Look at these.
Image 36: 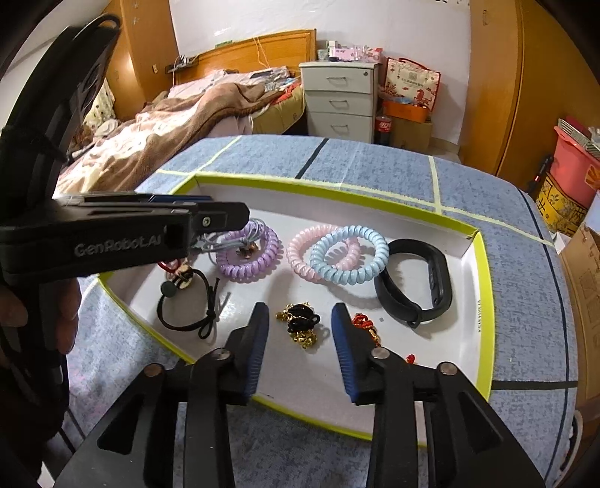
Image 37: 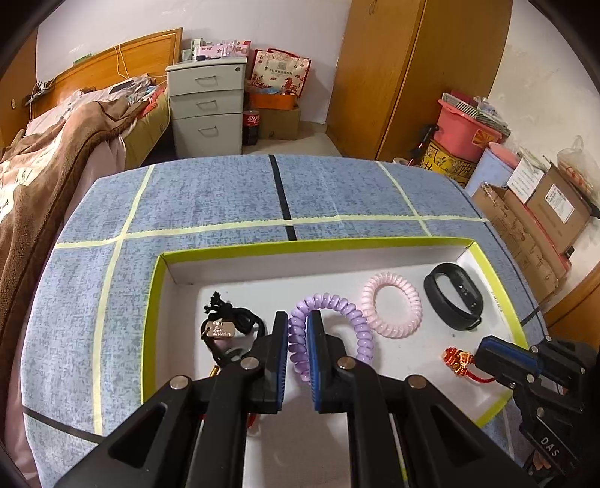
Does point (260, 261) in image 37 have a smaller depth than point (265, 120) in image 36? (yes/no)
yes

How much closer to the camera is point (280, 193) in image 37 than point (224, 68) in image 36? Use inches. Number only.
46.0

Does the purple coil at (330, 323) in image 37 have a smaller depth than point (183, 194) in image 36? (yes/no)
yes

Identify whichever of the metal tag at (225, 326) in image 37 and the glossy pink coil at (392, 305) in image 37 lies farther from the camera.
glossy pink coil

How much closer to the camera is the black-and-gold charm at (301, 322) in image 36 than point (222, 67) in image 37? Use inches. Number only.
24.9

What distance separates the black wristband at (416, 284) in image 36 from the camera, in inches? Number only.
5.9

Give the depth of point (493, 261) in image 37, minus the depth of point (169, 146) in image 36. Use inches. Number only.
-14.5

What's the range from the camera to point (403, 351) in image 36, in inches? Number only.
4.8

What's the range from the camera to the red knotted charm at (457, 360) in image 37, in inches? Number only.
5.1

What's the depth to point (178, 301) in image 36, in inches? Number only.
6.3

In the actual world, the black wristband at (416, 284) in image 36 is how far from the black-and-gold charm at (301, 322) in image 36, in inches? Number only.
3.4

